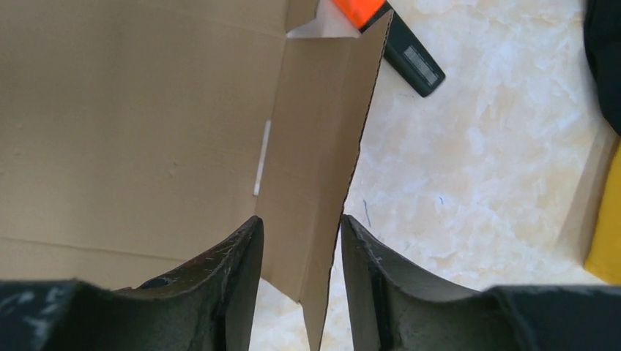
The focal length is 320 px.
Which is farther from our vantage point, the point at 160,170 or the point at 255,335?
the point at 255,335

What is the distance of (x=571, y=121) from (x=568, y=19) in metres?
0.083

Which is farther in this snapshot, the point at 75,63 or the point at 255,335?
the point at 255,335

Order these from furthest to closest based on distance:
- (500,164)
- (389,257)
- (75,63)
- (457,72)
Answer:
(500,164) > (457,72) > (75,63) > (389,257)

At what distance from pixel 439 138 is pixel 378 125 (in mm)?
53

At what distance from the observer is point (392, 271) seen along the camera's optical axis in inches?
3.25

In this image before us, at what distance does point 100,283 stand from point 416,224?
0.853 ft

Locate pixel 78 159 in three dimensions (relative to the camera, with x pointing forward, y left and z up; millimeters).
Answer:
(225, 166, 13)

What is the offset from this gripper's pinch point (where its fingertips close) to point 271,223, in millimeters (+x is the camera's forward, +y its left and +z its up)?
(79, 24, -12)

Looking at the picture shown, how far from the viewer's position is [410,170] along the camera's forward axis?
0.857 ft

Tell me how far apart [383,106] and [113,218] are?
22.3cm

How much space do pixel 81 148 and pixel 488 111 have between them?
31.5cm

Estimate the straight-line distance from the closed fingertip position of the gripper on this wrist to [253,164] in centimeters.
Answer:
10.6

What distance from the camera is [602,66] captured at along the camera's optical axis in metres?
0.253

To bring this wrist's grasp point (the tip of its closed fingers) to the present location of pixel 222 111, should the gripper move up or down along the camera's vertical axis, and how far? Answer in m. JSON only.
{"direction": "up", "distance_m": 0.069}

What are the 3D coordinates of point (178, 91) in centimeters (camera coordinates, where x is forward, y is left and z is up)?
(22.5, 9.4, 6.1)

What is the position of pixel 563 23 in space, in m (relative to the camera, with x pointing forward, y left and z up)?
(0.253, -0.205, 0.125)

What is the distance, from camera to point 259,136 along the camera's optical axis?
0.785ft

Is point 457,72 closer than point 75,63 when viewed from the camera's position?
No

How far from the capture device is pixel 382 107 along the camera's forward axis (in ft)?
0.812

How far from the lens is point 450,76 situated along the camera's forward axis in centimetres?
25.0

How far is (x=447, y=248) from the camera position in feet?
0.922

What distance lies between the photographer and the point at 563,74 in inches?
10.34

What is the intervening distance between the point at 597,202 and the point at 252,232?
0.339 metres

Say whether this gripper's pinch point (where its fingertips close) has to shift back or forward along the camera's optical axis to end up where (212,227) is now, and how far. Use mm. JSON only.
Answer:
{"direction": "forward", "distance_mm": 99}

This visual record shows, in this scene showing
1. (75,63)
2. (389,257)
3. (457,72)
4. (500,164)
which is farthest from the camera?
(500,164)

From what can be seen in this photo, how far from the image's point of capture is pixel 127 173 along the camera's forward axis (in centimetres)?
23.1
